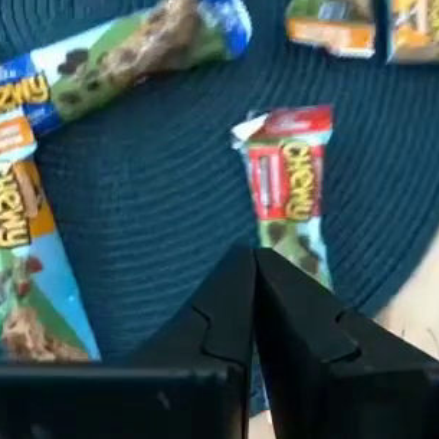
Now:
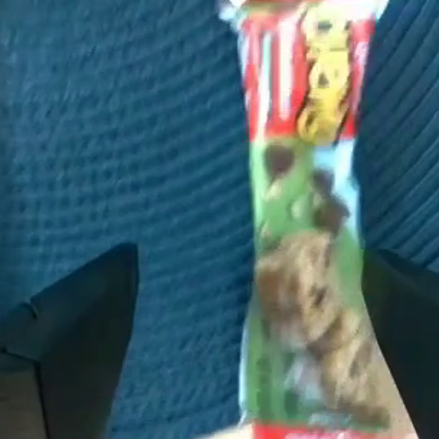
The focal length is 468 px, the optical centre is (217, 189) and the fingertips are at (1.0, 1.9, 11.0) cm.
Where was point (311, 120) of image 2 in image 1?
[293, 207]
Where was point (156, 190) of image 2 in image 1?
[199, 254]
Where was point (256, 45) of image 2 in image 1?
[257, 164]
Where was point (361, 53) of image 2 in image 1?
[319, 166]
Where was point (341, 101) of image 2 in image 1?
[310, 195]
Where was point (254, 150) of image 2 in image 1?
[261, 226]
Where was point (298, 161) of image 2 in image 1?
[289, 231]
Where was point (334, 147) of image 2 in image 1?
[308, 222]
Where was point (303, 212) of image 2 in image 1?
[295, 261]
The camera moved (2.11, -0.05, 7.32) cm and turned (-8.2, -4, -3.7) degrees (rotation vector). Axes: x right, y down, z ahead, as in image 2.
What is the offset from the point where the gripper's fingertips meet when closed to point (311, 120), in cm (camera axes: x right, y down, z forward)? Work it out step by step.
In image 1: (293, 207)
Lens distortion: small
Without the rotation = (293, 207) rotated by (8.2, 4, 3.7) degrees = (328, 146)
Shift in y = 146 - 120 = 26 px
Pixels from centre = 146 - 189 = -43 px
Depth = (focal length · move down - pixels from centre · move ahead) / shift = (468 · (-0.05) - (-43) · 7.32) / 26 = (-23.4 - (-314.76)) / 26 = 291.36 / 26 = 11.2 cm
Right of the camera = (x - centre x) · depth / focal length = (311 - 217) · 11.2 / 468 = 2.2 cm
Down from the camera = (y - centre y) · depth / focal length = (120 - 189) · 11.2 / 468 = -1.7 cm
Offset = (right, down, depth) - fingertips = (2.2, -1.7, 11.2) - (1.0, 1.9, 11.0) = (1.2, -3.6, 0.2) cm
Would closing now pinch that exact spot? no
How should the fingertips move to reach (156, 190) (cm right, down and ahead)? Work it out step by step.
In image 1: (199, 254)
Lens distortion: small
Without the rotation = (199, 254) rotated by (8.2, 4, 3.7) degrees = (230, 186)
Shift in x = 230 - 156 = 74 px
Pixels from centre = 230 - 217 = 13 px
Depth = (focal length · move right - pixels from centre · move ahead) / shift = (468 · 2.11 - 13 · 7.32) / 74 = (987.48 - 95.16) / 74 = 892.32 / 74 = 12.1 cm
Right of the camera = (x - centre x) · depth / focal length = (156 - 217) · 12.1 / 468 = -1.6 cm
Down from the camera = (y - centre y) · depth / focal length = (190 - 189) · 12.1 / 468 = 0.0 cm
Offset = (right, down, depth) - fingertips = (-1.6, 0.0, 12.1) - (1.0, 1.9, 11.0) = (-2.6, -1.9, 1.1) cm
Would closing now pinch that exact spot? no
